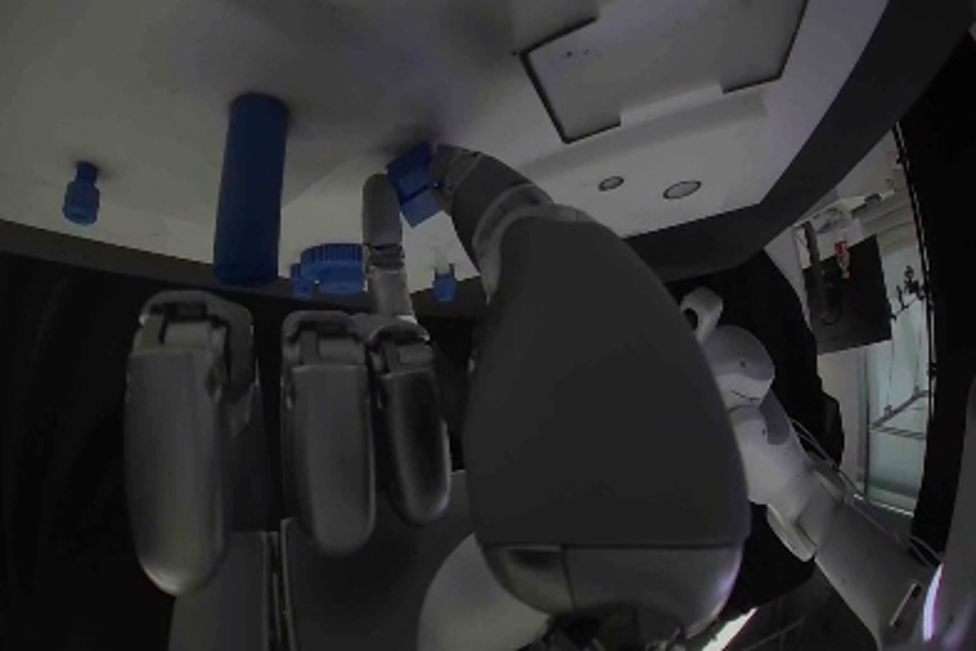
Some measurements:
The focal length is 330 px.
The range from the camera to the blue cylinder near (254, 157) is 0.069 m.
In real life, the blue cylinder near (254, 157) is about 0.037 m long.
